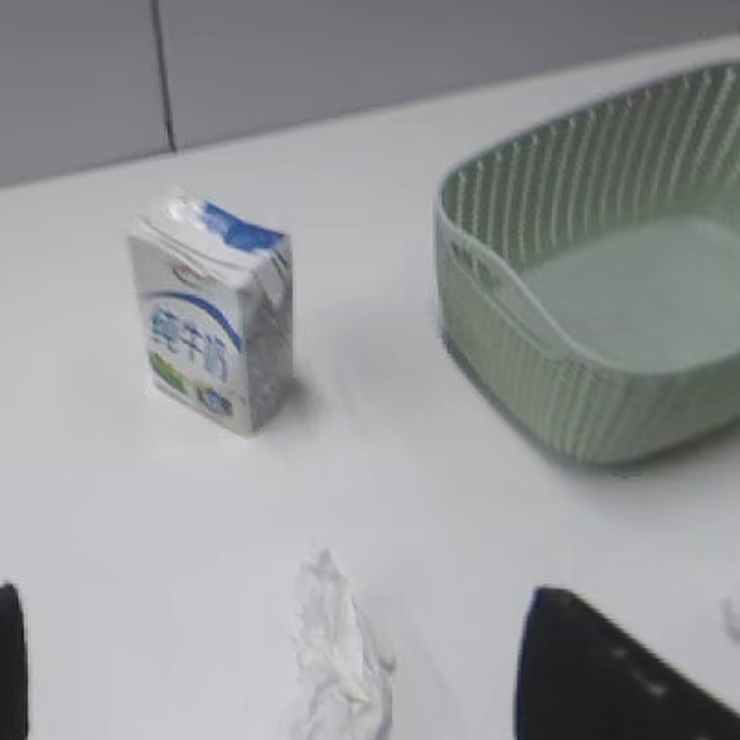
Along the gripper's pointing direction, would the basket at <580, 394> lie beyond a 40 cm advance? no
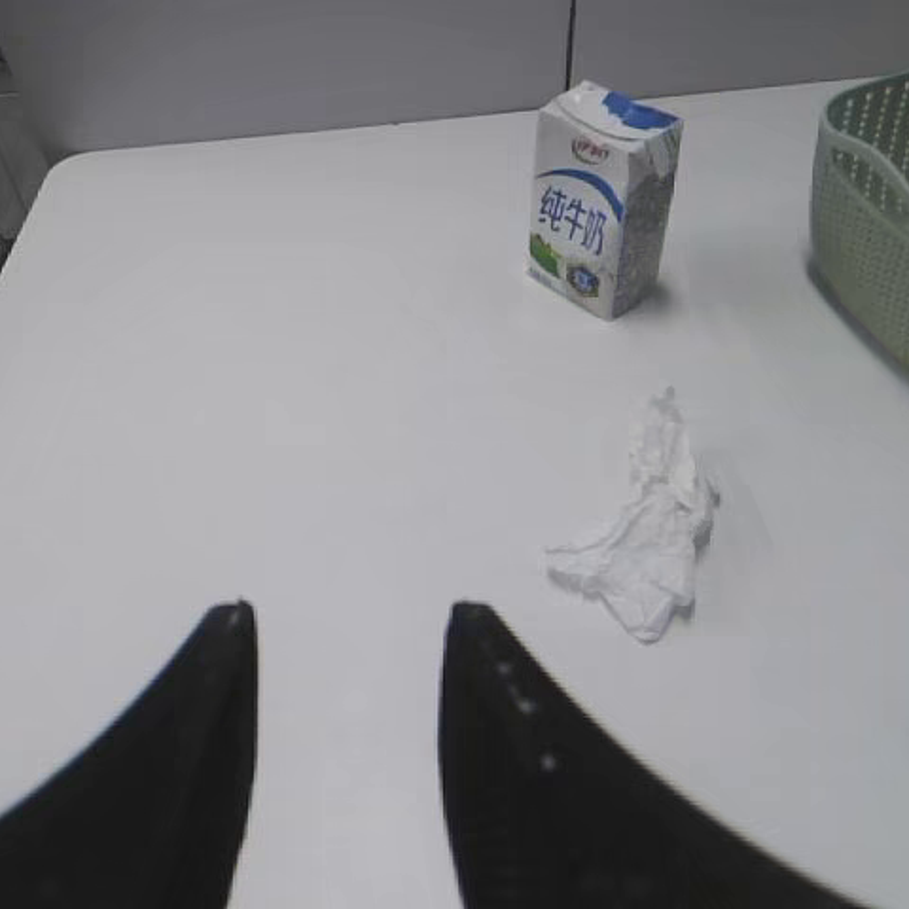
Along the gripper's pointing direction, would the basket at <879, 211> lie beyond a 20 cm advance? yes
